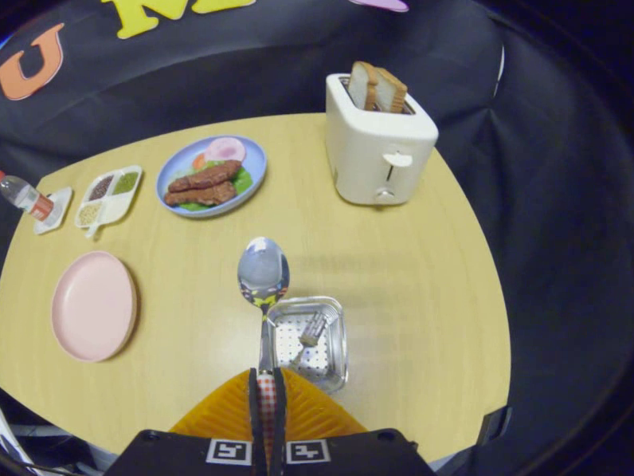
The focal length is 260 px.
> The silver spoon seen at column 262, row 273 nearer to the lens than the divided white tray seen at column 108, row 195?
Yep
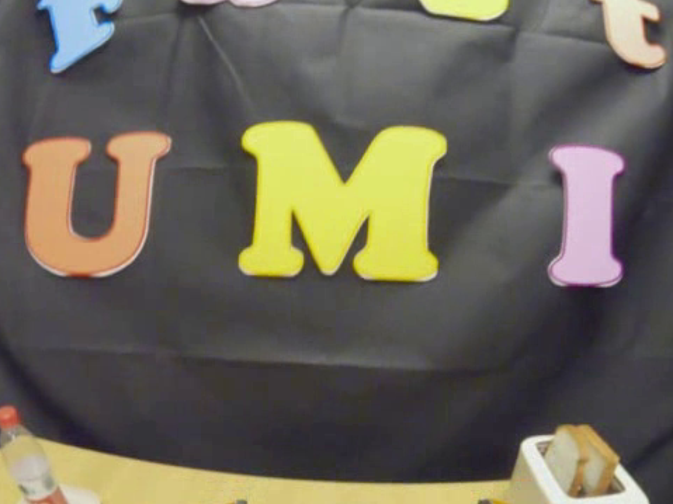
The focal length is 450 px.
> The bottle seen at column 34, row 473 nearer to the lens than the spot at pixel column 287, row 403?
Yep
